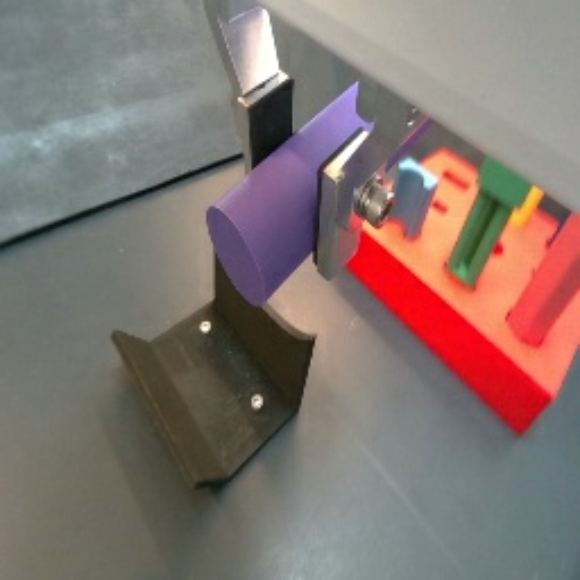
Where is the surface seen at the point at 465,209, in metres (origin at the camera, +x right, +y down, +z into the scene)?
(0.224, -0.074, 0.432)

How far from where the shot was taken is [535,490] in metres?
0.294

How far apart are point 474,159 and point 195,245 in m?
0.437

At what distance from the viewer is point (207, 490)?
259mm

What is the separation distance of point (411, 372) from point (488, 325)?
0.251 feet

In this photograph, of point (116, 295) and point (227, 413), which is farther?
point (116, 295)

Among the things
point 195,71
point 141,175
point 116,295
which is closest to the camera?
point 116,295

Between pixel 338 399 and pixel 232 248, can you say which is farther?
pixel 338 399

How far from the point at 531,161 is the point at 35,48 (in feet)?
1.607

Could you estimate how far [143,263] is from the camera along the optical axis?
0.377m

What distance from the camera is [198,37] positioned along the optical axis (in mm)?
498

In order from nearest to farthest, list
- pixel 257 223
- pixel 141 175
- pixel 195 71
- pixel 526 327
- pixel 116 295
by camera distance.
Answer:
pixel 257 223, pixel 526 327, pixel 116 295, pixel 141 175, pixel 195 71

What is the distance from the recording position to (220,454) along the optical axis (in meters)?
0.268

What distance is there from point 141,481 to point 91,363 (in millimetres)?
97

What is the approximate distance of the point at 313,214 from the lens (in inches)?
5.26

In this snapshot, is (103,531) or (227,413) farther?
(227,413)

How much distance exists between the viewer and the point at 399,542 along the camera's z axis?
10.11 inches

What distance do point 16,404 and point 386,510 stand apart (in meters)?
0.294

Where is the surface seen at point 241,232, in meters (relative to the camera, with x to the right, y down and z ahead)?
(-0.014, -0.015, 0.120)

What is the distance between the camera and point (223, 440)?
274mm

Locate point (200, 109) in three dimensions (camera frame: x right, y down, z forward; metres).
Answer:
(-0.115, -0.187, 0.489)

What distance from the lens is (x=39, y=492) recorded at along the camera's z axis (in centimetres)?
24.3

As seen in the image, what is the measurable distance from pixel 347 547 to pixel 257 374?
0.123 metres
